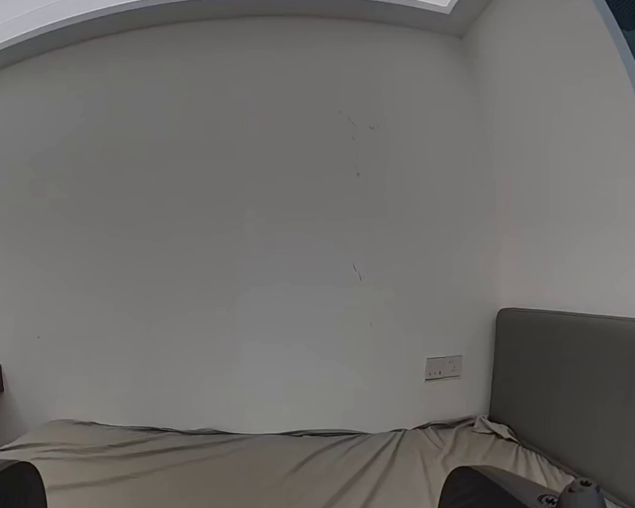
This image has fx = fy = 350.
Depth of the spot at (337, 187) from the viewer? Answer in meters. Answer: 1.38 m
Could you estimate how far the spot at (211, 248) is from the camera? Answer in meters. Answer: 1.29 m
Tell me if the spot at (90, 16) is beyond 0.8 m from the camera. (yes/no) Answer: yes
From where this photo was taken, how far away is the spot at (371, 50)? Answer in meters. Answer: 1.47 m
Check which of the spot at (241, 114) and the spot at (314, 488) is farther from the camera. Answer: the spot at (241, 114)
